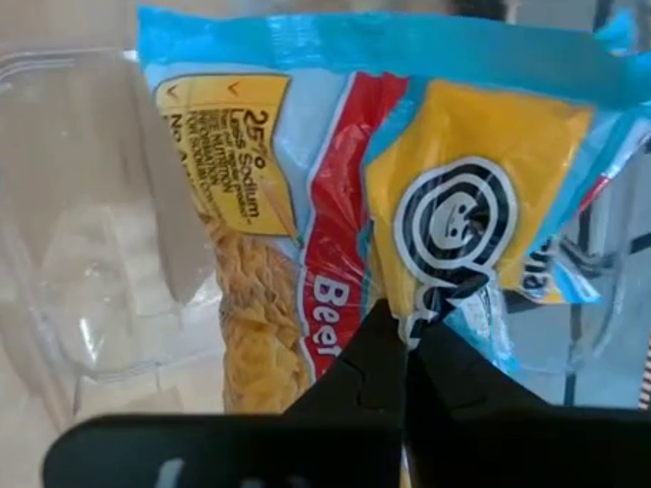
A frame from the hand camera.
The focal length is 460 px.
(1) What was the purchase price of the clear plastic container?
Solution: Cannot be determined from the photo.
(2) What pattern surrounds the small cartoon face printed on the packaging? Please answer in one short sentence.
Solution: Concentric black and white rings surround the face.
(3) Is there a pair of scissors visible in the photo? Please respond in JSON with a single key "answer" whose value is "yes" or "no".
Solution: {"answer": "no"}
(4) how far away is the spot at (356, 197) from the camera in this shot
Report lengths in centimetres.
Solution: ~9.6 centimeters
